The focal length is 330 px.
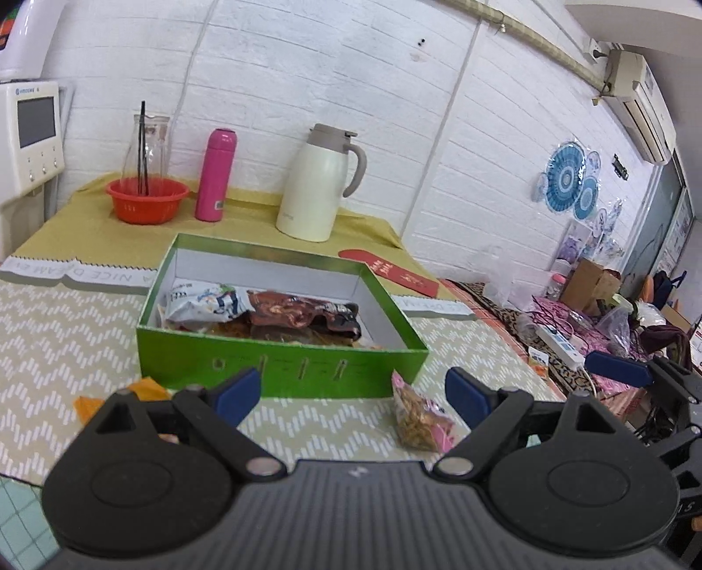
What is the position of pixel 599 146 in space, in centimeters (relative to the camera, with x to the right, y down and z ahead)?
(109.4, -66.9, 110.0)

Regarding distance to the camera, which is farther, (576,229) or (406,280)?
(576,229)

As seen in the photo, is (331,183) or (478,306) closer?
(331,183)

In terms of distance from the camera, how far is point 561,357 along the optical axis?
80.7 cm

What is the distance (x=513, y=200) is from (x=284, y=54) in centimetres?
89.1

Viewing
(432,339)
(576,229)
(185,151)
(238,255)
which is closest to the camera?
(238,255)

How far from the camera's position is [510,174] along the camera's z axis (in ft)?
3.269

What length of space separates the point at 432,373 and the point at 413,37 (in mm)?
805

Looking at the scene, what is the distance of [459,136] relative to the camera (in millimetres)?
855

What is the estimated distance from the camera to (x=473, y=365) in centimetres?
46.8

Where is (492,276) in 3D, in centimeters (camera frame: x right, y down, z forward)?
(45.7, -5.2, 107.7)

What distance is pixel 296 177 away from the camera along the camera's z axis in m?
0.677

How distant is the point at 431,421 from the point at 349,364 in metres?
0.093

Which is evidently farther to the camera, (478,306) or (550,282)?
(550,282)

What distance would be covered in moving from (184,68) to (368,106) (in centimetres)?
46.0

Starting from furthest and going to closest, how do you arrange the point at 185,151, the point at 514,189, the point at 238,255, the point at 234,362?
the point at 514,189
the point at 185,151
the point at 238,255
the point at 234,362

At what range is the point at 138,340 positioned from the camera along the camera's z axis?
0.217 meters

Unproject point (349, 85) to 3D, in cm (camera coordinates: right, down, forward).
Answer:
(-2.9, -50.0, 68.0)

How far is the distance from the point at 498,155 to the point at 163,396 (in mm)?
1078

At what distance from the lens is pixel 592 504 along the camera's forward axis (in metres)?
0.039

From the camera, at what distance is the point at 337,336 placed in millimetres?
357

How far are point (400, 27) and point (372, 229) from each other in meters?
0.567

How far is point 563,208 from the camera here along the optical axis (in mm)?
1194
